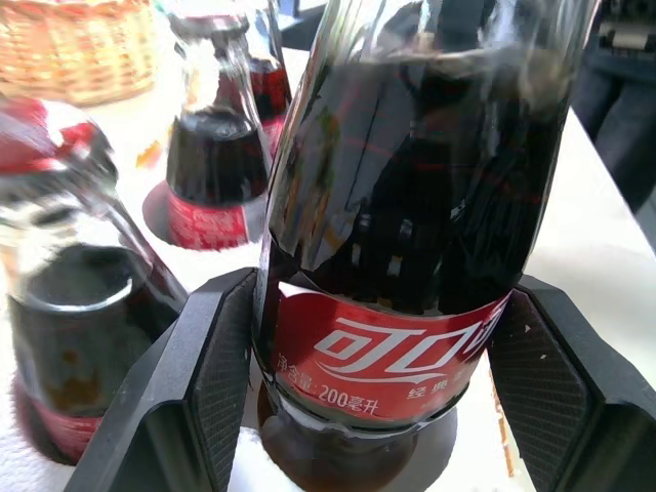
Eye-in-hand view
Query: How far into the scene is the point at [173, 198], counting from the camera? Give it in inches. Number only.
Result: 6.6
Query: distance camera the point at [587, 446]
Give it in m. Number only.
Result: 0.061
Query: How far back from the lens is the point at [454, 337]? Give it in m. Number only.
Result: 0.069
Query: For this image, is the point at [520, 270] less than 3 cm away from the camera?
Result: Nope
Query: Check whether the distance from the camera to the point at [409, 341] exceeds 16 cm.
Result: Nope
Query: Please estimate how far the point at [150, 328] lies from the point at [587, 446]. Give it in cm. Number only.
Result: 8.6
